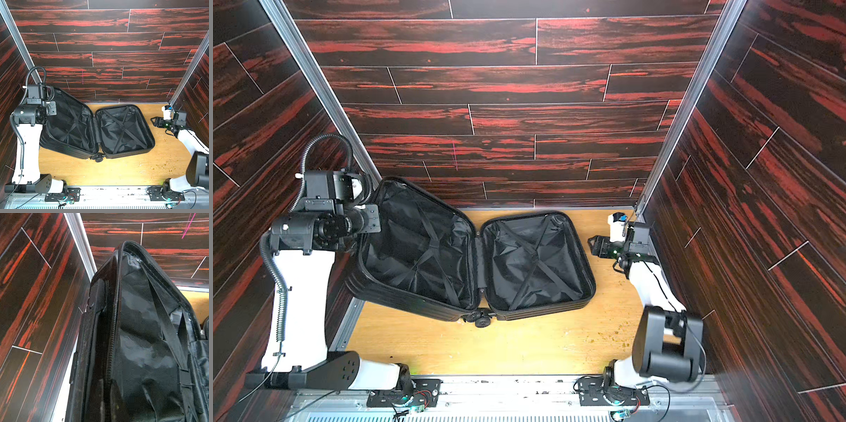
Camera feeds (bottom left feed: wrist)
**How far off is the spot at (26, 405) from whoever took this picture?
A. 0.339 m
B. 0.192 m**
A

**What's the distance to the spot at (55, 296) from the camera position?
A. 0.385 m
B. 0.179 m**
A

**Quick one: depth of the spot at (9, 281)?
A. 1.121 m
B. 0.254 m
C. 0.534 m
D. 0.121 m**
B

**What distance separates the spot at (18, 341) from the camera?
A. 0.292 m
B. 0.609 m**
A

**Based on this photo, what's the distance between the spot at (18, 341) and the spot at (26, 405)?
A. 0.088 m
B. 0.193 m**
B

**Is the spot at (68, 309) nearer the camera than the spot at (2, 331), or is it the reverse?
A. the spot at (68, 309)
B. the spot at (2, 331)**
B

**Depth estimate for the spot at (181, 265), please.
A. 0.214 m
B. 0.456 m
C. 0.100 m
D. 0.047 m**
B

